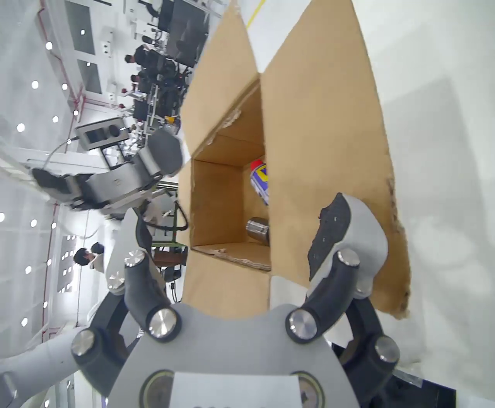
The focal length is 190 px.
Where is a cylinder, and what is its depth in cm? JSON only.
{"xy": [256, 227], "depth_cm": 39.8}
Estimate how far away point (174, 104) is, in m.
4.433
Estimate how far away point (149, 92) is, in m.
4.158
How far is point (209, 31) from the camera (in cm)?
334.2
